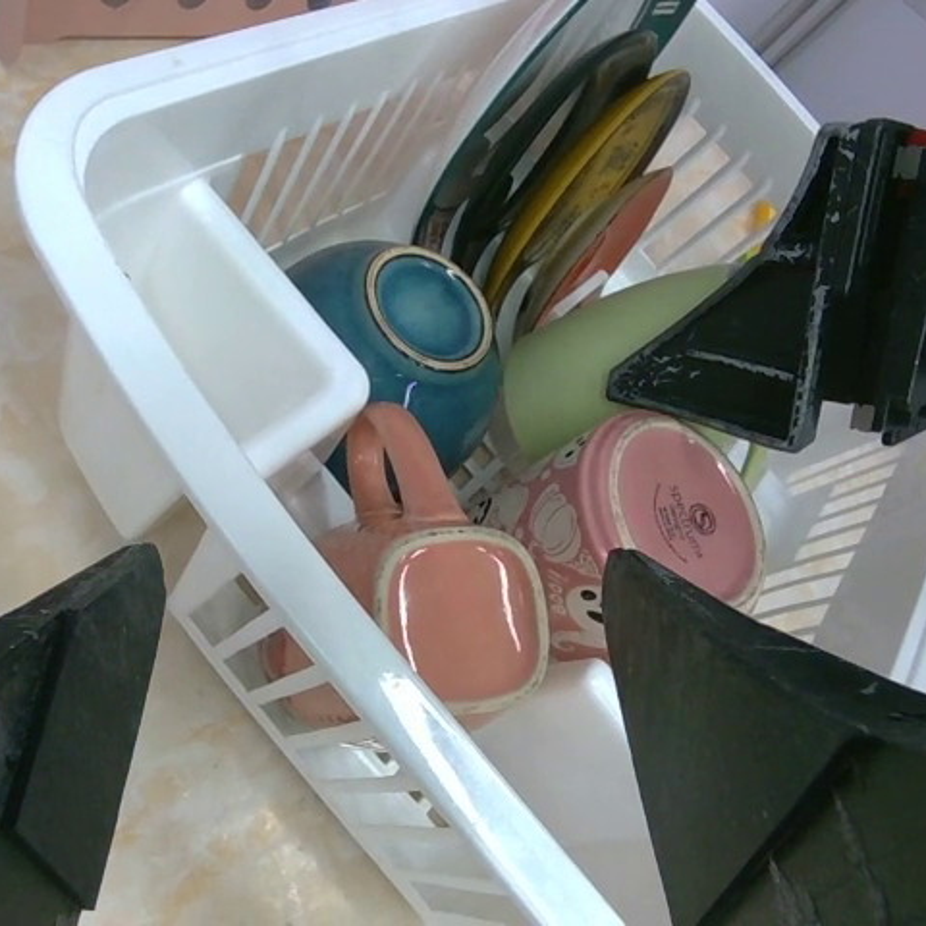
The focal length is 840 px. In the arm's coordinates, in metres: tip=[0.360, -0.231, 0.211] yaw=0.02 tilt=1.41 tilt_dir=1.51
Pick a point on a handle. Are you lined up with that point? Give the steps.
Handle: pixel (419, 462)
Spot straight below the gripper: (130, 755)
Gap right in the picture ≈ 0.048 m
Gap up in the picture ≈ 0.070 m
Picture right, in the arm's axes = (cos(yaw), sin(yaw)) = (cos(0.02), sin(0.02)) = (1.000, 0.020)
Picture up, in the arm's axes = (-sin(yaw), cos(yaw)) = (-0.020, 1.000)
Move = gap right · picture right + gap up · picture up = 0.048 · (1.000, 0.020) + 0.070 · (-0.020, 1.000) = (0.047, 0.071) m
New position = tip + move = (0.360, -0.231) + (0.047, 0.071) = (0.407, -0.160) m
Length of the move = √(0.047² + 0.071²) = 0.085 m
Lined up (within 0.02 m)? 0.085 ≥ 0.02, so no
